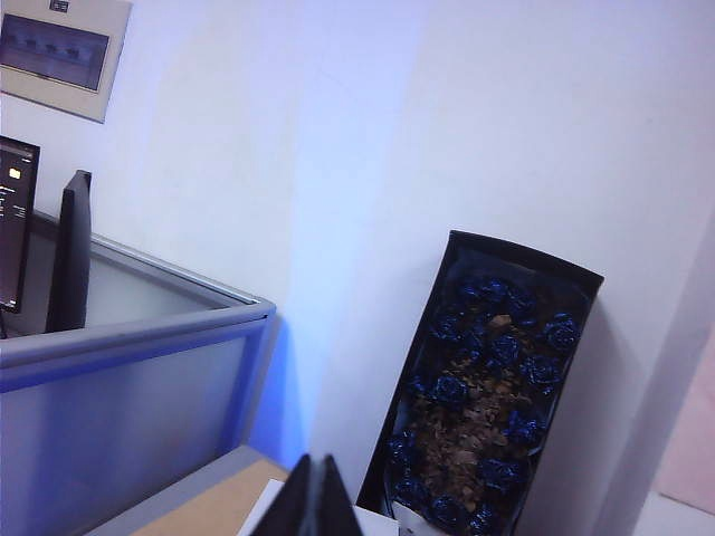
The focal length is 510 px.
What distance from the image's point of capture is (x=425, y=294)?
33.55 inches

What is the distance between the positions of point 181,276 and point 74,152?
0.432 meters

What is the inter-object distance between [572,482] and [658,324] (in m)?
0.271

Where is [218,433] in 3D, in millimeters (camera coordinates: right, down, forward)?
(-255, 293, 892)

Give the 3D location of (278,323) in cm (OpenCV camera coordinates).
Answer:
(-16.0, 10.7, 95.5)

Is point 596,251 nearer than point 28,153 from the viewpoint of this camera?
Yes

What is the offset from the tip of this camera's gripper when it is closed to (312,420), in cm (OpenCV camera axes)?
(-8.6, 24.6, 83.7)

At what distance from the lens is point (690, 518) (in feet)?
1.809

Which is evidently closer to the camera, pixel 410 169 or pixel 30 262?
pixel 410 169

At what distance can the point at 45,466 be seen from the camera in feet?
1.859

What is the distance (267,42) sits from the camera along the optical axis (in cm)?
95.5

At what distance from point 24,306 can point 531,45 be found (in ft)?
3.828

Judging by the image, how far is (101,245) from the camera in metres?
1.057

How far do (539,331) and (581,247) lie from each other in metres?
0.154

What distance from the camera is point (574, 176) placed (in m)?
0.769

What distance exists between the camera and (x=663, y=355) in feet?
2.357

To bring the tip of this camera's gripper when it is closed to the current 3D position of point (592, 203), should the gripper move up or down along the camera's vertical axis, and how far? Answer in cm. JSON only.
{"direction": "up", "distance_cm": 13.0}

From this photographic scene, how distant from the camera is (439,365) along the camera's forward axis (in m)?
0.748

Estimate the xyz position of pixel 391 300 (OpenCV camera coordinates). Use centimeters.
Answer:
(4.8, 6.0, 87.4)

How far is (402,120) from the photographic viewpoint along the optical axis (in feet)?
2.837

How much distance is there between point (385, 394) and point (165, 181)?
24.38 inches

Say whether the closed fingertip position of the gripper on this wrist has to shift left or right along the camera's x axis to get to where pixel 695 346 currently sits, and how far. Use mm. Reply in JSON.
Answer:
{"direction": "right", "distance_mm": 387}

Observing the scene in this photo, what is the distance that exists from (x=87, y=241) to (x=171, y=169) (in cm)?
38.6

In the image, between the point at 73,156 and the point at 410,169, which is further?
the point at 73,156

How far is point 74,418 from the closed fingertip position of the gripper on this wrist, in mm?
599
